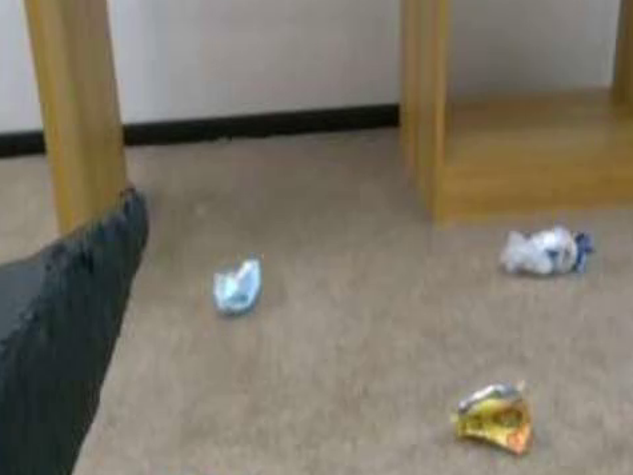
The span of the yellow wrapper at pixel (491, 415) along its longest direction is 9.0 cm.
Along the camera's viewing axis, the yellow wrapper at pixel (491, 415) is 79.5 cm out.
